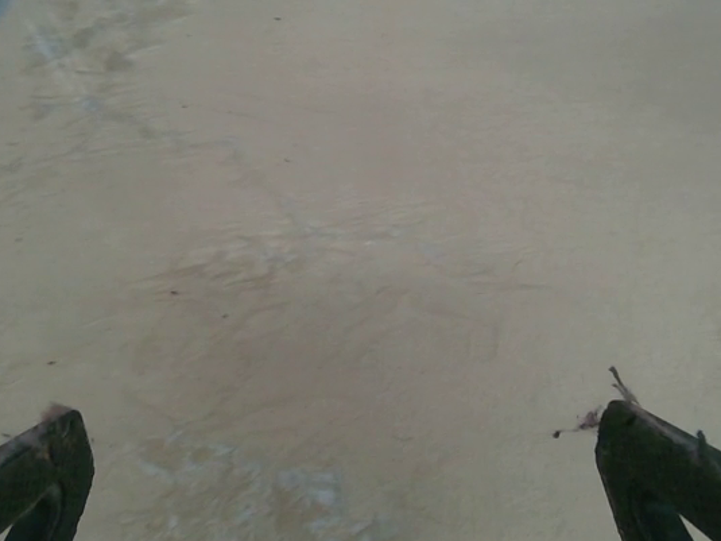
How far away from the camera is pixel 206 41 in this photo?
293mm

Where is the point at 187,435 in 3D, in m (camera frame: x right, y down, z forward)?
(-0.061, 0.058, 0.185)

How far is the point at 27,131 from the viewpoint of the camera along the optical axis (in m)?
0.260

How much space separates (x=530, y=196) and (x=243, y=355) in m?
0.140

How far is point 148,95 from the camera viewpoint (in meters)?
0.271

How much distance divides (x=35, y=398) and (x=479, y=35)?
276 mm

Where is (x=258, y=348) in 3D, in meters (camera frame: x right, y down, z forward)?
(-0.039, 0.030, 0.200)

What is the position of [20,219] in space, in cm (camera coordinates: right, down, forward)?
(-15.7, -2.4, 23.3)

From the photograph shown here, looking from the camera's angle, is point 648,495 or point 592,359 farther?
point 592,359

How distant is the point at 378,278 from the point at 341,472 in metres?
0.075

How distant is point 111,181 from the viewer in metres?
0.242

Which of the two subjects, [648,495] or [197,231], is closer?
[648,495]

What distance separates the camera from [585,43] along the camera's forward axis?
28.2cm

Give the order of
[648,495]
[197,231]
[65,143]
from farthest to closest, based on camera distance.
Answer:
[65,143], [197,231], [648,495]

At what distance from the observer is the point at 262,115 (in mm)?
261

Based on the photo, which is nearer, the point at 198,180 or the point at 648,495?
the point at 648,495

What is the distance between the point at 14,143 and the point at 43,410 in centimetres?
14.8

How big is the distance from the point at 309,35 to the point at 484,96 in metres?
0.106

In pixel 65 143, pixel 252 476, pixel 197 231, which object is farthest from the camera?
pixel 65 143

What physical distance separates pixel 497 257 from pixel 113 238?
166mm

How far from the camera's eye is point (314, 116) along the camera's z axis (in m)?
0.260

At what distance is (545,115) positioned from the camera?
0.842ft

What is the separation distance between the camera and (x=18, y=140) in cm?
25.7
